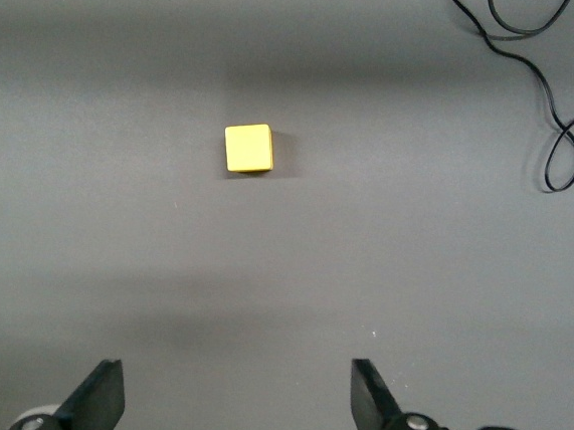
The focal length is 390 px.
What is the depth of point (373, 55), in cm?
46.2
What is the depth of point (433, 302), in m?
0.490
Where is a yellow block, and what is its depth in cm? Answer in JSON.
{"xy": [248, 143], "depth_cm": 44.4}
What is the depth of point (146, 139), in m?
0.498
